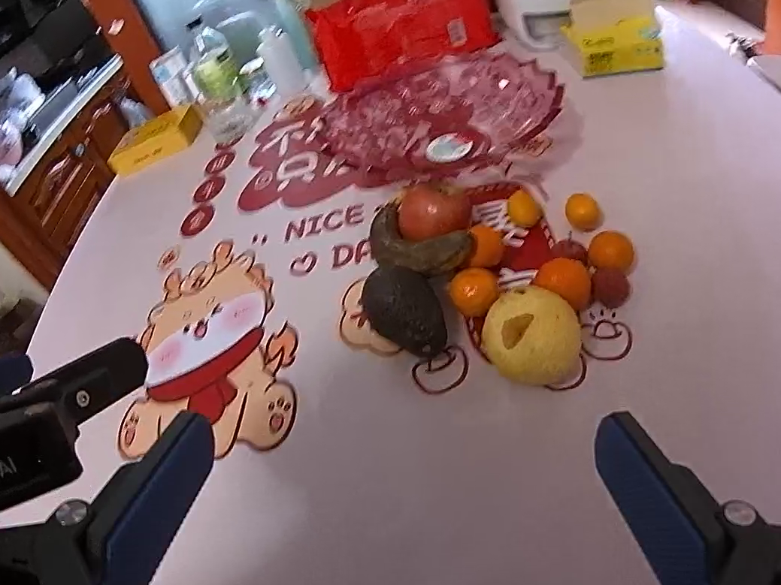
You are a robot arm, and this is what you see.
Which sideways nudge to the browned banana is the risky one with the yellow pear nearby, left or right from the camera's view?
Right
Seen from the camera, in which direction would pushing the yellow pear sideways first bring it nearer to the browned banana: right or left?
Left
